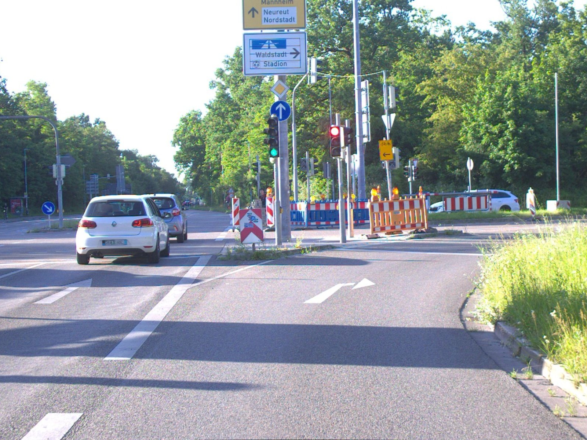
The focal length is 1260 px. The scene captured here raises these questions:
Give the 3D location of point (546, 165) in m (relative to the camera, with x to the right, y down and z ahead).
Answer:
(16.06, -3.41, 79.71)

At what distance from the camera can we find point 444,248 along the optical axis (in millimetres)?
31343

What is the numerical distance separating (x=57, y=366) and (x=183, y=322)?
3907 millimetres

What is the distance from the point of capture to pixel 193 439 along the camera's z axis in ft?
26.2

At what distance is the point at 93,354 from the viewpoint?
12211 mm

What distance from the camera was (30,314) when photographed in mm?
16334

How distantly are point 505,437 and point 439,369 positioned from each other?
3.17 metres

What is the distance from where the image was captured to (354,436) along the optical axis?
26.3 ft

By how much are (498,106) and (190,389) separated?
7167cm

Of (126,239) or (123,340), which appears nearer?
(123,340)

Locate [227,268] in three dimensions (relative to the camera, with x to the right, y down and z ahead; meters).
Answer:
(-1.30, 0.96, 24.92)

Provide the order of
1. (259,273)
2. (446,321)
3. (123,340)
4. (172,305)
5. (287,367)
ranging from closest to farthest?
(287,367), (123,340), (446,321), (172,305), (259,273)

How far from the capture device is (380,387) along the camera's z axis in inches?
396

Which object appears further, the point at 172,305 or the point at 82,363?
the point at 172,305

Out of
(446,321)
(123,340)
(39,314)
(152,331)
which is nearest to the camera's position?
(123,340)

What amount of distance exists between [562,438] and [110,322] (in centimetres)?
821

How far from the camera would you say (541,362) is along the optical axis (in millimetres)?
11285

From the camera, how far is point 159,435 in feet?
26.2

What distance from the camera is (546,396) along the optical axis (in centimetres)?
968

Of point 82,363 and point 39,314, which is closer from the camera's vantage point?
point 82,363

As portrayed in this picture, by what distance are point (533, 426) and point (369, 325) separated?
21.5ft

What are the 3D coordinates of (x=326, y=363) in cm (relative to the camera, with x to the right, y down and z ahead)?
(30, 129, 1143)

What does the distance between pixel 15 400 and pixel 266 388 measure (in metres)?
1.94
